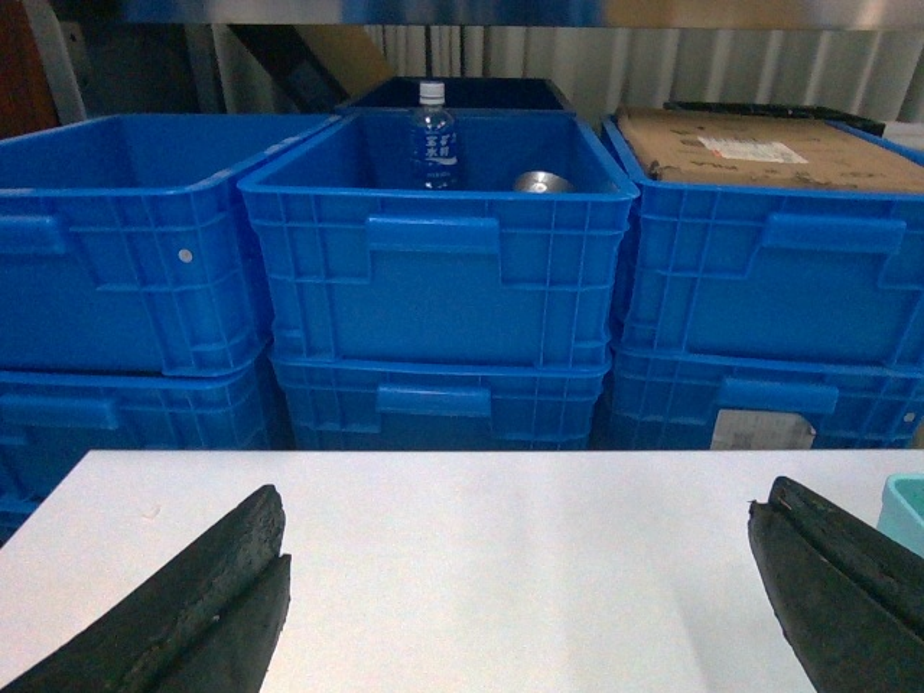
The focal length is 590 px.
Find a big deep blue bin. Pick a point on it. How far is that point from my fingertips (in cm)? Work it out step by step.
Where the fingertips would meet: pixel (525, 494), depth ≈ 10.0 cm
Big deep blue bin: pixel (482, 273), depth ≈ 47.5 cm
Forward = object depth - fingertip depth = 47.5 - 10.0 = 37.5 cm
Right of the fingertips ≈ -0.2 cm
Down from the fingertips ≈ -9.4 cm
Distance = √(forward² + right² + down²) = √(37.5² + (-0.2)² + (-9.4)²) = 38.7 cm
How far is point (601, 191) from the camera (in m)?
0.529
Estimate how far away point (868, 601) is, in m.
0.078
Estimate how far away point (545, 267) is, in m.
0.471
